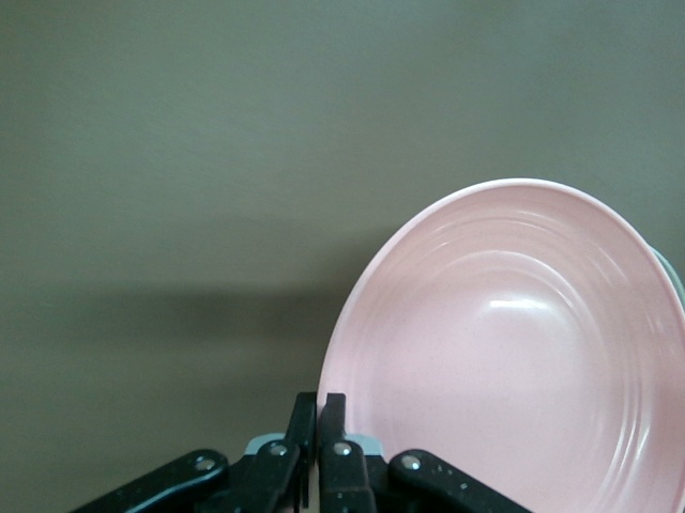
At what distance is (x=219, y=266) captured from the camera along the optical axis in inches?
10.06

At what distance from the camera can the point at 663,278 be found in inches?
7.44

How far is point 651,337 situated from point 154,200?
0.892ft

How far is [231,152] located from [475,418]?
0.648 ft

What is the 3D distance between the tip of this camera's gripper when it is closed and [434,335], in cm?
5.8

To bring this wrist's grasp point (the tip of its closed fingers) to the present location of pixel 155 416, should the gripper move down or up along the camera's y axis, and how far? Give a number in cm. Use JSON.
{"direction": "down", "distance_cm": 3.3}

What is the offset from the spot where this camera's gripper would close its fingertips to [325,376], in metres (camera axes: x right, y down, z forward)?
(0.003, -0.021, -0.018)

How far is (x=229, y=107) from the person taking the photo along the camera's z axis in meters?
0.248

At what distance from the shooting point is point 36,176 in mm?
224

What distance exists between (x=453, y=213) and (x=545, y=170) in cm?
19.3

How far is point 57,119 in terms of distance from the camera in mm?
224

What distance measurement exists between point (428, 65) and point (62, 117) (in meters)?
0.225

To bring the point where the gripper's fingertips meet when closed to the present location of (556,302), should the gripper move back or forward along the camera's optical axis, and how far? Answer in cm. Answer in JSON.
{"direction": "forward", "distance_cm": 2.7}

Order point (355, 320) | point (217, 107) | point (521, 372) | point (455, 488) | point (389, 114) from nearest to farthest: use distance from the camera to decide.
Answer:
1. point (455, 488)
2. point (355, 320)
3. point (521, 372)
4. point (217, 107)
5. point (389, 114)

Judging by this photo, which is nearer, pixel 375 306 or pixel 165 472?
pixel 165 472

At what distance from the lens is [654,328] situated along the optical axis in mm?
196

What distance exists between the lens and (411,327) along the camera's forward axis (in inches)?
6.73

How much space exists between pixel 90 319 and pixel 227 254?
0.280 ft

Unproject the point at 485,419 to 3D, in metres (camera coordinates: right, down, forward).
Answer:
(0.062, 0.070, 0.182)

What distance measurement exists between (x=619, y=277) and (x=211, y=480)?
190mm

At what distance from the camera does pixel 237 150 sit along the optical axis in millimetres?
251

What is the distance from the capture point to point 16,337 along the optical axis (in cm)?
22.9

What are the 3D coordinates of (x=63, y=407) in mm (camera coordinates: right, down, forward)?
(-164, 85, 239)

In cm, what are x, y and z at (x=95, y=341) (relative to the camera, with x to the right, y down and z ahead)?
(-14.6, 4.7, 24.0)

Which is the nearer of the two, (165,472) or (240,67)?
(165,472)

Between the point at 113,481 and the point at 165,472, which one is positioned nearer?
the point at 165,472

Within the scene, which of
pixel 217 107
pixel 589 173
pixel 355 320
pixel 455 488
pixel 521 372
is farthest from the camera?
pixel 589 173
